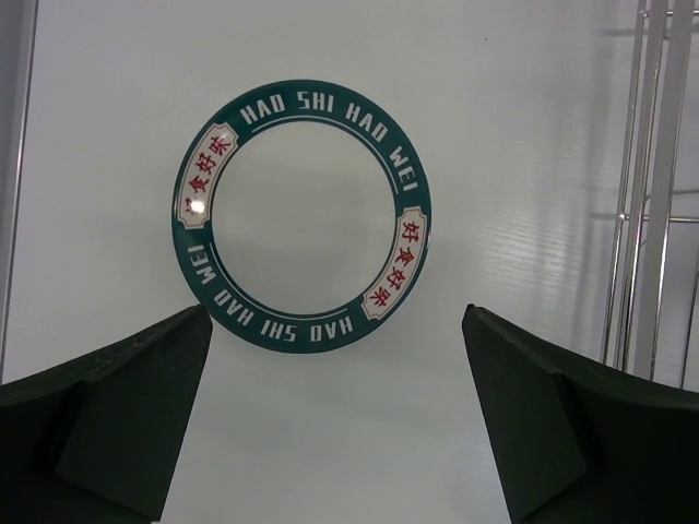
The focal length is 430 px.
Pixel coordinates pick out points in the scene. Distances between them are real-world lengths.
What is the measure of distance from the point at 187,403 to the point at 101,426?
0.046 metres

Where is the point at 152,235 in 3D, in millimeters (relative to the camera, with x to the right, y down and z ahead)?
(-154, -21, 326)

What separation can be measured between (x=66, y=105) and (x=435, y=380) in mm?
354

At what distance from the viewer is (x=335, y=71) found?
28.8 centimetres

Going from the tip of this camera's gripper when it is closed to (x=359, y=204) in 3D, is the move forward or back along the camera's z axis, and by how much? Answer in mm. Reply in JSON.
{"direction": "forward", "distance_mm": 137}

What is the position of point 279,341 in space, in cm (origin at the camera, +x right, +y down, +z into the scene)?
(-5.1, 5.4, 29.3)

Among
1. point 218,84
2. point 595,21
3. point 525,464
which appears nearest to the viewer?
point 525,464

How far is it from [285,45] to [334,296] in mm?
177

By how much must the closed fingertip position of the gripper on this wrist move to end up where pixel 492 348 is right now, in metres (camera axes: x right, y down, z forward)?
(0.047, 0.006, -0.026)

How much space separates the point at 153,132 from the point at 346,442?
270mm

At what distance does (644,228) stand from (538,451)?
0.213 meters

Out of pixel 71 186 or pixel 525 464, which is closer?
pixel 525 464

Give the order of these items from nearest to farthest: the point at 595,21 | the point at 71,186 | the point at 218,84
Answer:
the point at 595,21 → the point at 218,84 → the point at 71,186

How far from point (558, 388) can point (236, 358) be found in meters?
0.270

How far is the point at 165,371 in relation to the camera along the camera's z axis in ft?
0.380

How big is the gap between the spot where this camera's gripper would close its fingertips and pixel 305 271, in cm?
15.0

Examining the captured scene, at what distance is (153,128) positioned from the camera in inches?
12.64

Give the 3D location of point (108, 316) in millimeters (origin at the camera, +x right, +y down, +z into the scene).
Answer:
(-196, 43, 339)

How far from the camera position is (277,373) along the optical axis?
31.1 cm

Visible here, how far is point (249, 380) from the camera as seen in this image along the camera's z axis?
316 mm

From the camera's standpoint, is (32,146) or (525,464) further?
(32,146)

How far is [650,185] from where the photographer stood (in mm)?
249

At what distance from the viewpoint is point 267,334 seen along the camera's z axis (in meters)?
0.296

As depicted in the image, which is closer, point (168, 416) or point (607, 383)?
point (607, 383)

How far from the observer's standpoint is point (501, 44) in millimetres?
265

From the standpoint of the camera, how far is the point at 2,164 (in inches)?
13.76

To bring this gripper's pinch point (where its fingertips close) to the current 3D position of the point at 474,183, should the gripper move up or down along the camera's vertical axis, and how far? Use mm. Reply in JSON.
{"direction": "up", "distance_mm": 69}
